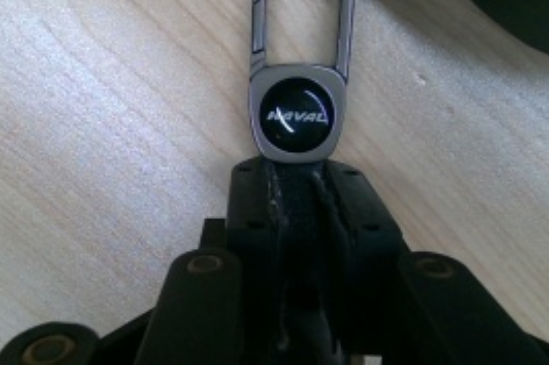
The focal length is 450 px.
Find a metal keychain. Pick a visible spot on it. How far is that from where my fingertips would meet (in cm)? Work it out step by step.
Where the fingertips would meet: pixel (292, 207), depth ≈ 11.2 cm
Metal keychain: pixel (296, 91), depth ≈ 7.9 cm
Ahead = object depth - fingertip depth = 7.9 - 11.2 = -3.3 cm
Right of the fingertips ≈ -0.2 cm
Down from the fingertips ≈ -2.2 cm
Distance = sqrt(ahead^2 + right^2 + down^2) = sqrt((-3.3)^2 + (-0.2)^2 + (-2.2)^2) = 4.0 cm
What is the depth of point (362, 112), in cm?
10.4
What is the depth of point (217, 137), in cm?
10.6
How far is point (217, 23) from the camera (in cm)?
10.0
